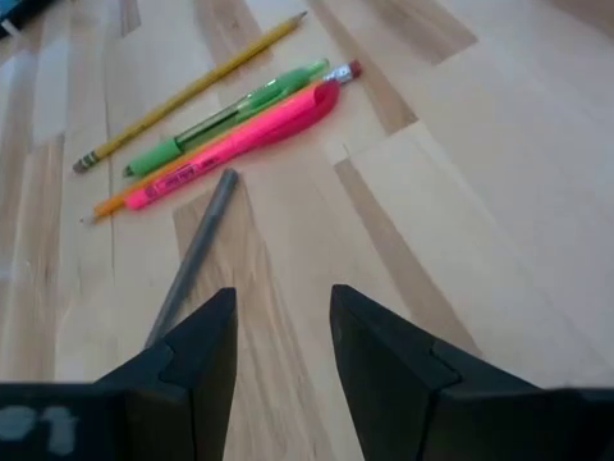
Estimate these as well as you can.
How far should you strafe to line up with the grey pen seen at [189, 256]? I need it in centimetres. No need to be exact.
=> 4 cm to the left.
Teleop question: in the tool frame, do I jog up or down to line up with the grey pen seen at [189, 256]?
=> Down.
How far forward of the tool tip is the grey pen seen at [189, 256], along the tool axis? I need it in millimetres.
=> 97 mm.
